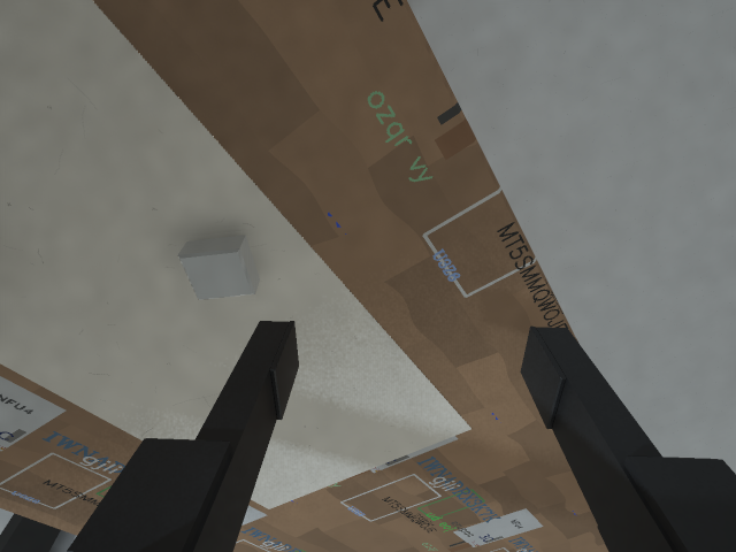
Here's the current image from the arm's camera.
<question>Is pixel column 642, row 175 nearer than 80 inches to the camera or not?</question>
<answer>yes</answer>
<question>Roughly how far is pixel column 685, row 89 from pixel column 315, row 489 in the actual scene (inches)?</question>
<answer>39.7</answer>
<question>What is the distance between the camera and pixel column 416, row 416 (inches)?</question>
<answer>12.8</answer>
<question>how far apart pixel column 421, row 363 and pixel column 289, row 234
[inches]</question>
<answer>5.5</answer>
